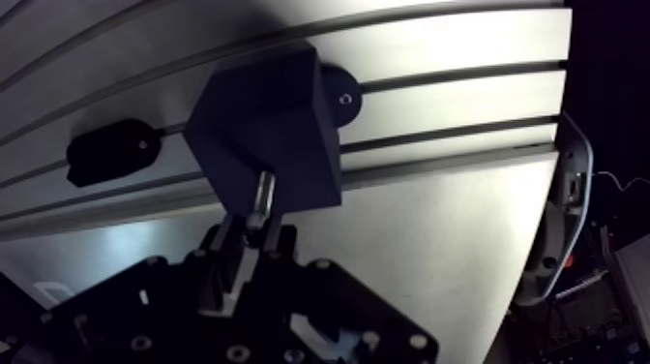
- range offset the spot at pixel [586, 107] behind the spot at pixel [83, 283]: 80.7 centimeters
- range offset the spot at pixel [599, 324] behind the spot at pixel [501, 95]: 119.1 centimeters
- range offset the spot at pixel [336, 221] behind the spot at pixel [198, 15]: 12.3 centimeters
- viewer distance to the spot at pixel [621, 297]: 159.2 centimeters
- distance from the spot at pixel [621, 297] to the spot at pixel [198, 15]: 243.0 centimeters
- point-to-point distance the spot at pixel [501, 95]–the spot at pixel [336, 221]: 17.8 centimeters
